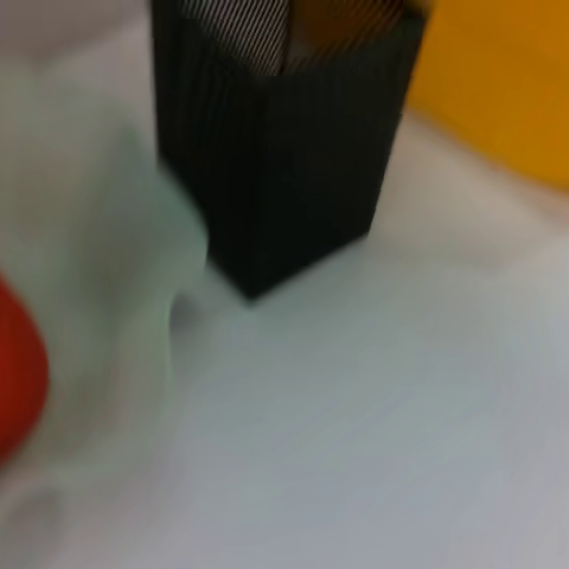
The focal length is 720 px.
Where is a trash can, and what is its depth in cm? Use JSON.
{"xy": [282, 91], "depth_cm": 23.7}
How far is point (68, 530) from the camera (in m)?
0.265
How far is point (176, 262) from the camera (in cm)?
27.7
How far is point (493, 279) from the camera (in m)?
0.344
